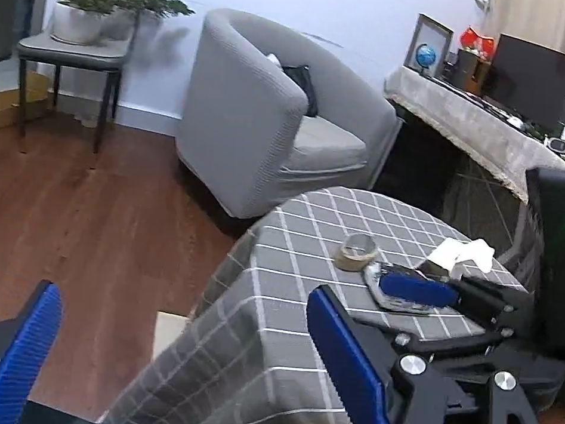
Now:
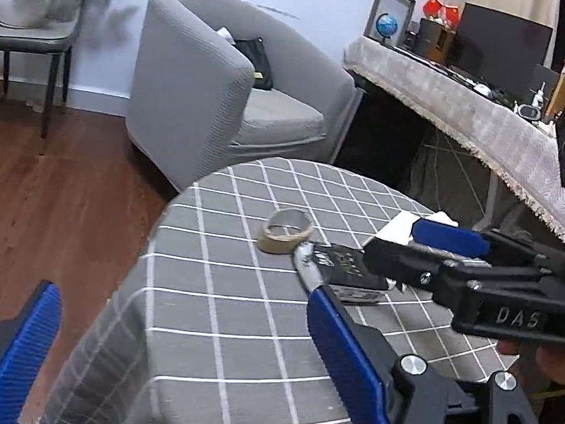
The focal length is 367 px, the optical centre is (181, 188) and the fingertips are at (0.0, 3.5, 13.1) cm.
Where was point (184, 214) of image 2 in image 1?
[274, 235]
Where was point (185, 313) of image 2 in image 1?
[287, 318]
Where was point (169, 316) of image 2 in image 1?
[275, 319]
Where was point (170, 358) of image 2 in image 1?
[280, 356]
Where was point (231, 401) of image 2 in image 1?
[330, 397]
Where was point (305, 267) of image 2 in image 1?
[374, 283]
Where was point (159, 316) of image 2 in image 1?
[269, 319]
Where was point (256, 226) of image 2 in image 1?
[332, 247]
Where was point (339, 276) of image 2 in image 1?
[400, 290]
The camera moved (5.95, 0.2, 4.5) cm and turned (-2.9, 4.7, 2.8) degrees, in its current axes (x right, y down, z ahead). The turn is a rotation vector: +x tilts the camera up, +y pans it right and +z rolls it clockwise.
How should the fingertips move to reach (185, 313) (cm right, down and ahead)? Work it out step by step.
Same point in image 1: (287, 318)
Lens distortion: too large to triangulate
Depth ~ 21.8 cm
Right of the camera ~ 0.2 cm
Down from the camera ~ 7.7 cm
From the fingertips = (right, down, depth) - fingertips = (0.2, 7.7, 21.8) - (0.0, 3.5, 13.1) = (0.2, 4.2, 8.7) cm
Between the fingers? no
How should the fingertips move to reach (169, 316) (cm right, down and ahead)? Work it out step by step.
Same point in image 1: (275, 319)
Lens distortion: too large to triangulate
Depth ~ 21.5 cm
Right of the camera ~ -0.8 cm
Down from the camera ~ 7.8 cm
From the fingertips = (right, down, depth) - fingertips = (-0.8, 7.8, 21.5) - (0.0, 3.5, 13.1) = (-0.8, 4.3, 8.4) cm
Between the fingers? no
